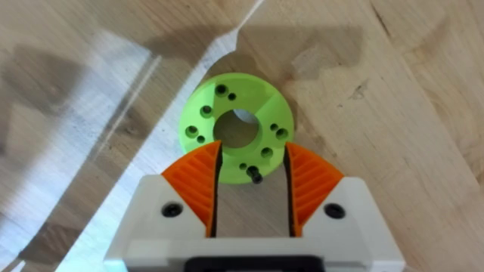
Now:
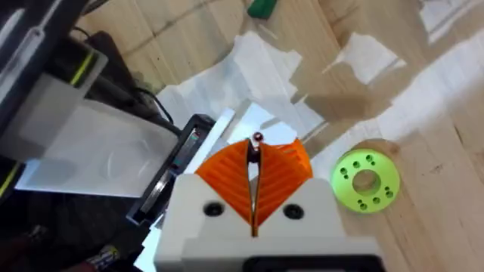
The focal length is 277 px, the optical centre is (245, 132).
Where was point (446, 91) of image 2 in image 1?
out of view
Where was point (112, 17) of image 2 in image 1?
out of view
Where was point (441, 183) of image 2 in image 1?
[368, 111]
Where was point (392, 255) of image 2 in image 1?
hidden
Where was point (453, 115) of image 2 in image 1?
out of view
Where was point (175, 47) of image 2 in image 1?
out of view
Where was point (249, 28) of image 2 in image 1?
out of view
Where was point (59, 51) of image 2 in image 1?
moved
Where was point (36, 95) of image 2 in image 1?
out of view
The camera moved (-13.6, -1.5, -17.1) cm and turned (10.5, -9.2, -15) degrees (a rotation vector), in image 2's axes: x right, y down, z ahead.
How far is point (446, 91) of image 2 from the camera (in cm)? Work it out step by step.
Same point in image 1: out of view, so can't triangulate
Depth by eye ≈ 37.3 cm
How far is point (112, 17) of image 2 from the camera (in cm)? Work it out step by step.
Same point in image 1: out of view, so can't triangulate
Depth by eye ≈ 41.6 cm
